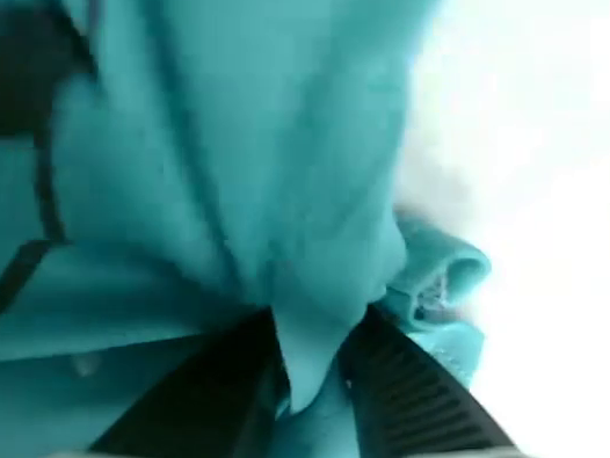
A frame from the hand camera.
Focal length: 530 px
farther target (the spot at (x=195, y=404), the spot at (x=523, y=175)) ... spot at (x=523, y=175)
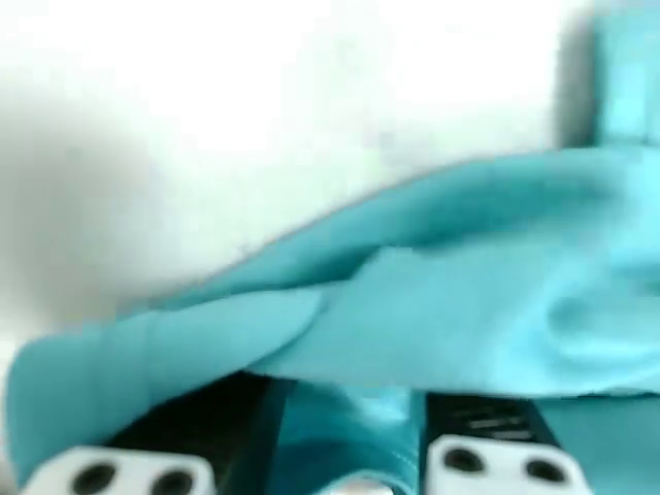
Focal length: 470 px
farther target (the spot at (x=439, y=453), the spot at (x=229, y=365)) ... spot at (x=229, y=365)
